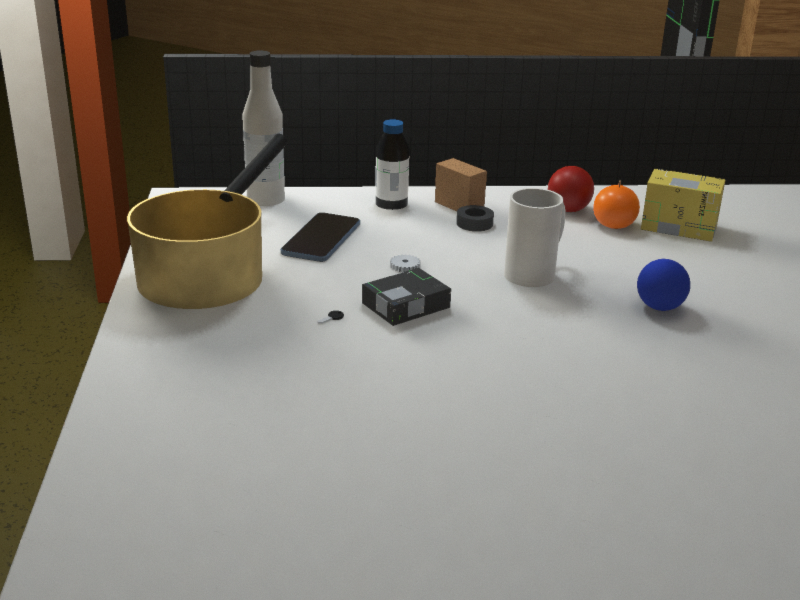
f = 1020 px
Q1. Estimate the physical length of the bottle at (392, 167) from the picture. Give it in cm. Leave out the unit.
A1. 14

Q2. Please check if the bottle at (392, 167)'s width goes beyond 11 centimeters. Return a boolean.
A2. False

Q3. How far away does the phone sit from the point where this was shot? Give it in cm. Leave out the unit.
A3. 147

